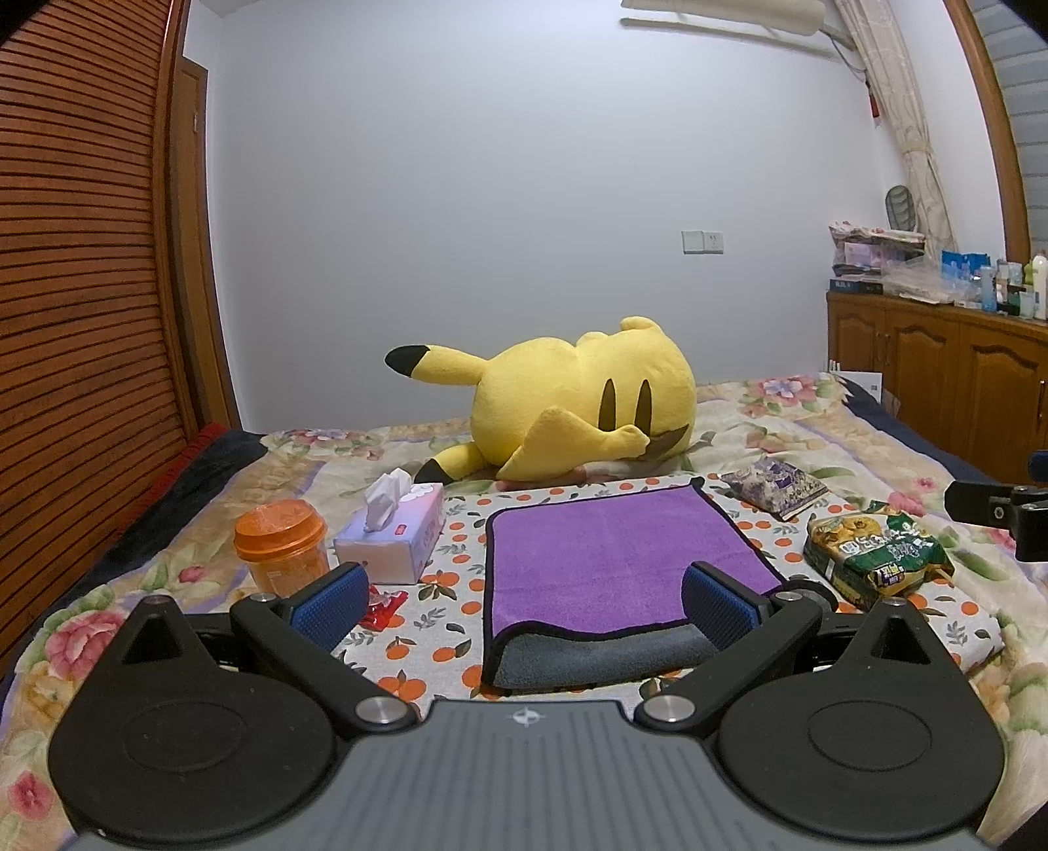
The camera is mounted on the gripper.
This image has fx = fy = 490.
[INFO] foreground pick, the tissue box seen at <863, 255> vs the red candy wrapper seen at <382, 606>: red candy wrapper
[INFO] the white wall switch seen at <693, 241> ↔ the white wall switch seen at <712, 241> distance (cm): 8.5
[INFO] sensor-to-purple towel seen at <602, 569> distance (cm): 49.6
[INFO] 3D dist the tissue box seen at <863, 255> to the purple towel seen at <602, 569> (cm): 182.9
